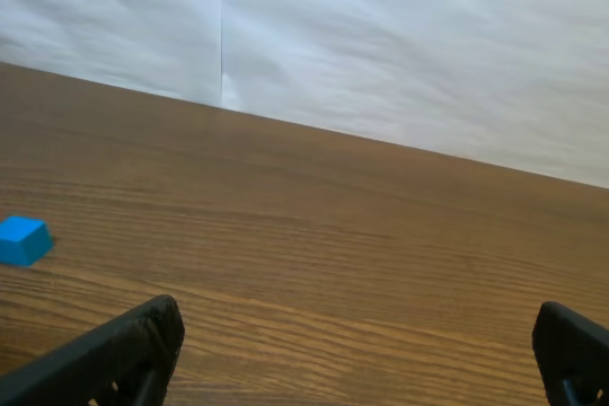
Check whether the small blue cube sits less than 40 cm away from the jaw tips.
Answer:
Yes
